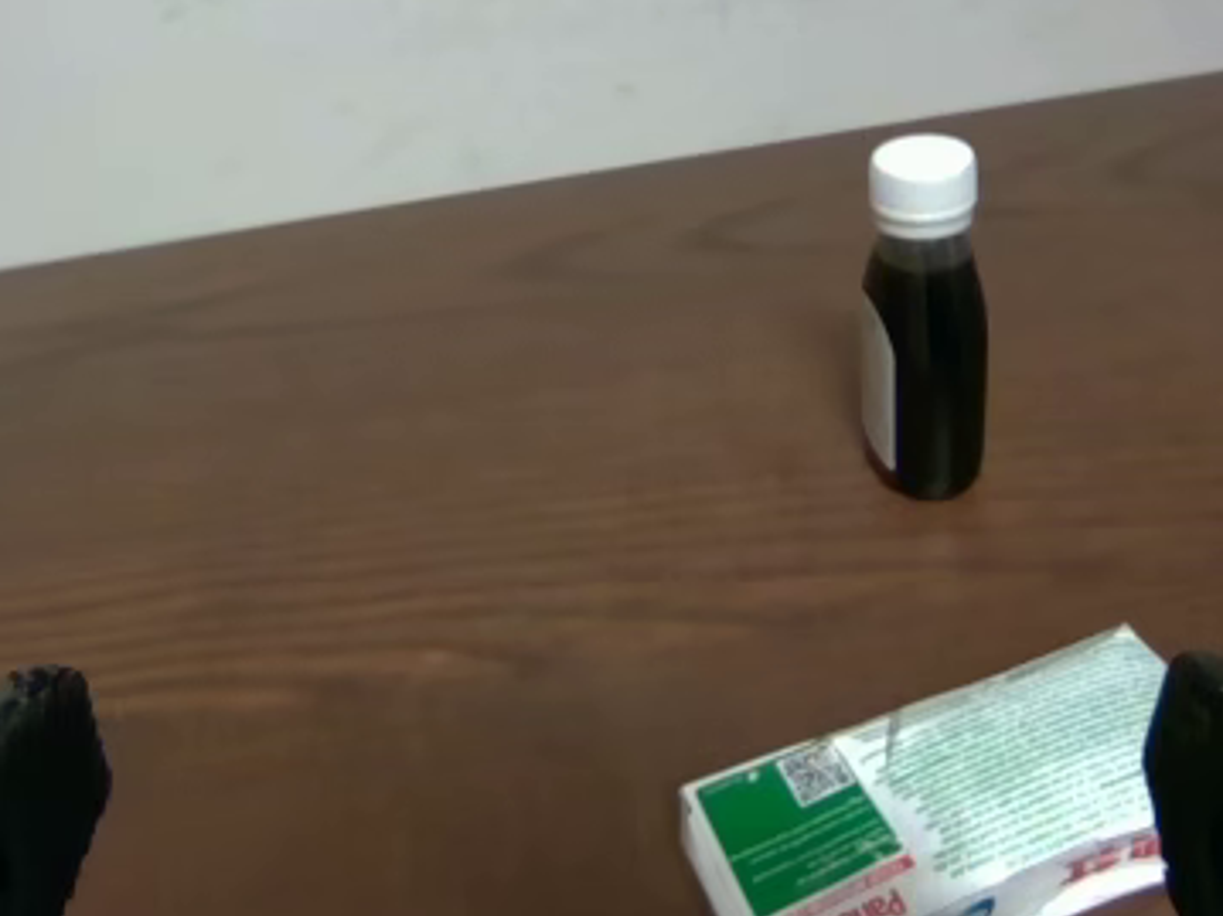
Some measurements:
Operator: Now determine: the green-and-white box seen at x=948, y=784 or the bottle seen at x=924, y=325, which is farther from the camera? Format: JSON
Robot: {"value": "bottle"}
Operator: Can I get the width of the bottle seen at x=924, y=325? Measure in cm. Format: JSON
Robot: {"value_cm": 3.7}
